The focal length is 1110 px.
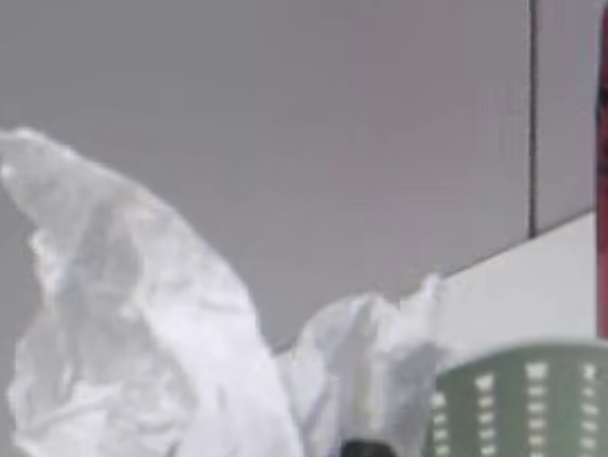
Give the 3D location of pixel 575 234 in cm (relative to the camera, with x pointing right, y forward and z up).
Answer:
(13.2, 54.8, -0.3)

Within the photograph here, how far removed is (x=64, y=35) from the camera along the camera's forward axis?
15.38 inches

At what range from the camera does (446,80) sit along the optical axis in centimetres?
50.0

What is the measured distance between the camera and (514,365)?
321 mm

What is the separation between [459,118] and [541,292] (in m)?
0.088

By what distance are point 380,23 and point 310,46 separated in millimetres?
35

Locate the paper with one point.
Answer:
[141, 333]

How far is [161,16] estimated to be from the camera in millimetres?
409

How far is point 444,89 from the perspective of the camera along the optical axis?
0.501 metres

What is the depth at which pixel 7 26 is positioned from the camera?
0.378 metres

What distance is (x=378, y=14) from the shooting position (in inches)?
18.22

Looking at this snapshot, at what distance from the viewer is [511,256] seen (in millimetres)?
537

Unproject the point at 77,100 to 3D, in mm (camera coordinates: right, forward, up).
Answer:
(-83, 405, 47)
